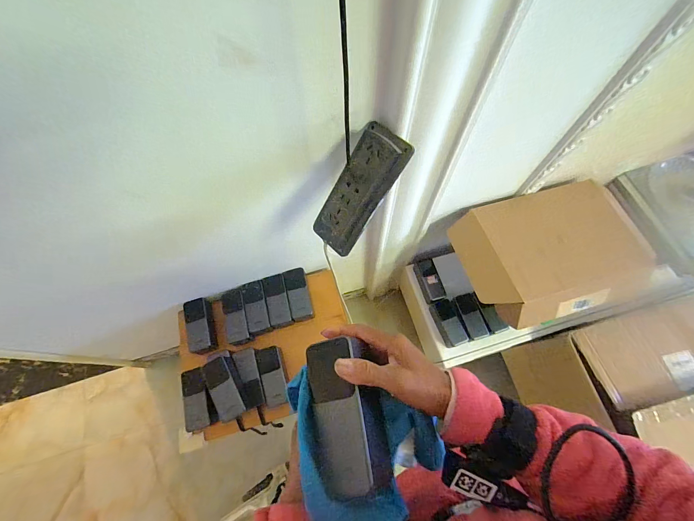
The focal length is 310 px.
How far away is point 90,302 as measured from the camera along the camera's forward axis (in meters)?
1.006

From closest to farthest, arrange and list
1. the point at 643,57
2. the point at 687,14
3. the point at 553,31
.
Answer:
the point at 687,14 < the point at 643,57 < the point at 553,31

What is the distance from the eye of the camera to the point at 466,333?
873mm

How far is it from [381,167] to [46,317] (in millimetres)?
1092

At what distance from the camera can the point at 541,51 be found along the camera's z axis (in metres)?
0.564

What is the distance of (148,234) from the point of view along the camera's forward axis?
1118 mm

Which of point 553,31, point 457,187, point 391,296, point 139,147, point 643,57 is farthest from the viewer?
point 391,296

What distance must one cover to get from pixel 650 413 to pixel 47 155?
1.699 metres

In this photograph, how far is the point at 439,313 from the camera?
0.894 metres

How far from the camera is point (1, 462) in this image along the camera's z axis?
120.0 centimetres

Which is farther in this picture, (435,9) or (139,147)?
(139,147)

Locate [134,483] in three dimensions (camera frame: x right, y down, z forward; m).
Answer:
(-0.762, 0.797, 1.096)

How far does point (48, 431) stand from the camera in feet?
4.110

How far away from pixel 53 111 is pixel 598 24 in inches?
49.09

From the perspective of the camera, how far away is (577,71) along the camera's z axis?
533 mm

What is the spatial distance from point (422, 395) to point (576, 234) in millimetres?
670

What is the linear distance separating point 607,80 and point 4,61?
130.3 centimetres

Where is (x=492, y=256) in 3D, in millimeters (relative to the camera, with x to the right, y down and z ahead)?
(343, -8, 718)

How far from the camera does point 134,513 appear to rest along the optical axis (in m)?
1.065

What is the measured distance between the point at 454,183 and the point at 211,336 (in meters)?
0.762

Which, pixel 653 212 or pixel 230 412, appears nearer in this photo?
pixel 230 412

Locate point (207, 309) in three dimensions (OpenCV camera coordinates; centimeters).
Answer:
(-35.4, 12.4, 77.9)

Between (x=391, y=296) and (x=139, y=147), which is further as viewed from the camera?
(x=391, y=296)
